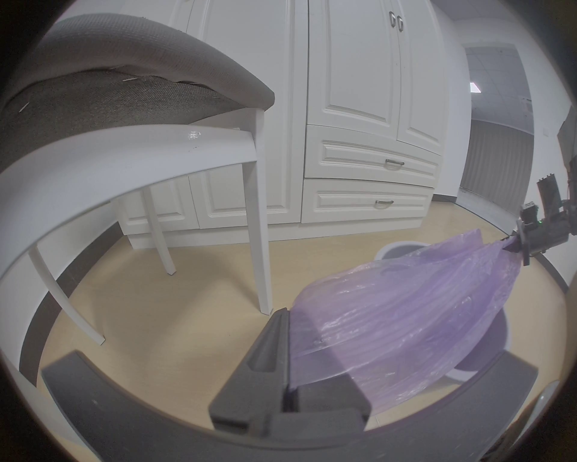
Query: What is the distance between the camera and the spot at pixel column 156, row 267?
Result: 467 mm
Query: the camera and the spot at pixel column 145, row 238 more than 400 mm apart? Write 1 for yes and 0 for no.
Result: 1
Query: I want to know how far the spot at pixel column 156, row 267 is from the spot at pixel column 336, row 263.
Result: 671 mm
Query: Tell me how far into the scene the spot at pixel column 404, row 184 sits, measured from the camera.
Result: 614 mm
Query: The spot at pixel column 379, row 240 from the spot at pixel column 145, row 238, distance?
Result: 1062 mm
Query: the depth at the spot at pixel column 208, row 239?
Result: 595 mm
